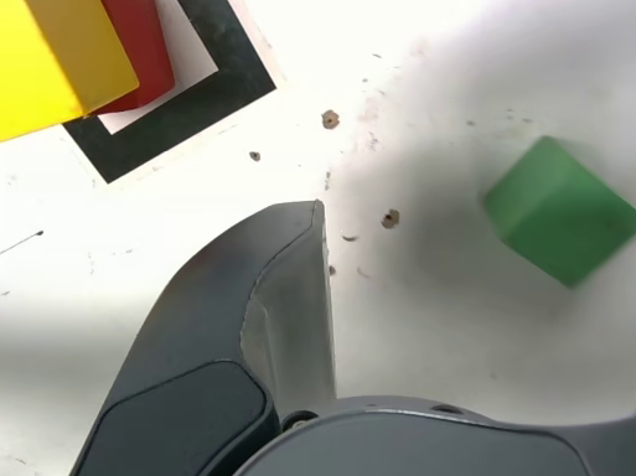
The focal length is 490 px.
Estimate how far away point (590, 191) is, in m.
0.18
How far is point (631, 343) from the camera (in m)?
0.26
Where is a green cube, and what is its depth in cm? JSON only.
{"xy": [564, 208], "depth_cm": 18.4}
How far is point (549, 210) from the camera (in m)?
0.18
